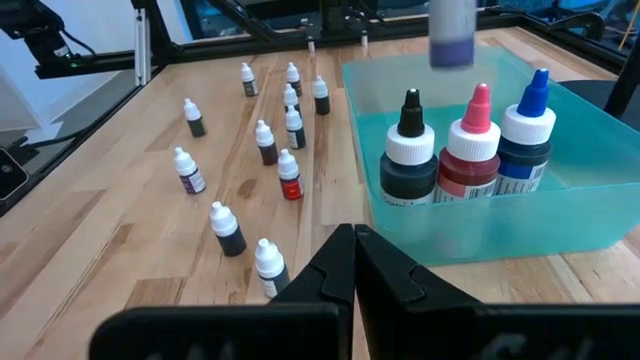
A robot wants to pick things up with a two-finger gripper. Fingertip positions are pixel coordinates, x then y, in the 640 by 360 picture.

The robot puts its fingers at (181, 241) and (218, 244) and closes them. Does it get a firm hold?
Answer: No

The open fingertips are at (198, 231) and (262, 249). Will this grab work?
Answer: Yes

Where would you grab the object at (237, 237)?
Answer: [[206, 249], [254, 227]]

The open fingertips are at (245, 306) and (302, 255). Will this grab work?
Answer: Yes

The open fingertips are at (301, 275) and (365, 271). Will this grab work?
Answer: No

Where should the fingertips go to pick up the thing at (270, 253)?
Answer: [[245, 289], [303, 267]]

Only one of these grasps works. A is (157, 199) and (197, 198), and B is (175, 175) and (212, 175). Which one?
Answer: B

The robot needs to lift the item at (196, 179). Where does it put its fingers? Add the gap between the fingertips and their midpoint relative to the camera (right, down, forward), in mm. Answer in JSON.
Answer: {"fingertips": [[172, 186], [210, 171]], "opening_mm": 38, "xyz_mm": [-130, -4, 315]}

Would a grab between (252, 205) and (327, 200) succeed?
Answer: No

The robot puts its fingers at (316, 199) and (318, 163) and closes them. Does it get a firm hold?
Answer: No

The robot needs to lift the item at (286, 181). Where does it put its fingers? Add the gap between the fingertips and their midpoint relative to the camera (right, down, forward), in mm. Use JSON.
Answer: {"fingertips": [[260, 192], [318, 171]], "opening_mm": 56, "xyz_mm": [-31, 0, 294]}

